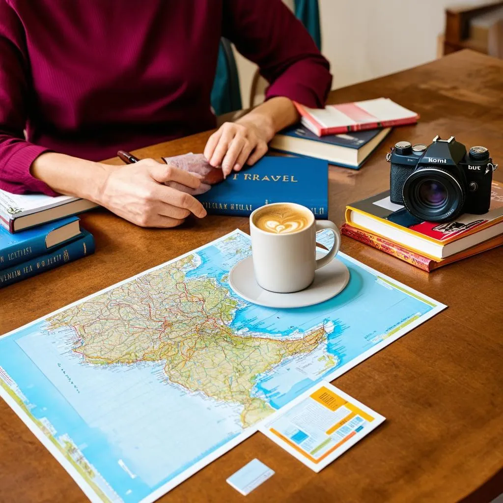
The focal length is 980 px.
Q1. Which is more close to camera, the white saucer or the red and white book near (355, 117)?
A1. white saucer

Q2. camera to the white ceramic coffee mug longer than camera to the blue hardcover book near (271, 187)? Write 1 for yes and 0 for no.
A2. 0

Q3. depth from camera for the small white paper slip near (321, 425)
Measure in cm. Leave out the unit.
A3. 104

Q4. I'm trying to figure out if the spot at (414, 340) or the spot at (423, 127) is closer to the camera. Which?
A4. spot at (414, 340)

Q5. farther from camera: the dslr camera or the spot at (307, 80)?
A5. spot at (307, 80)

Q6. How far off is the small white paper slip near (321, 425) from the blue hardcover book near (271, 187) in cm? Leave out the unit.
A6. 50

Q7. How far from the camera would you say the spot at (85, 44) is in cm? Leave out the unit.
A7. 164

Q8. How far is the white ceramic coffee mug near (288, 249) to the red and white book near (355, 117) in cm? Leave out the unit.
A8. 56

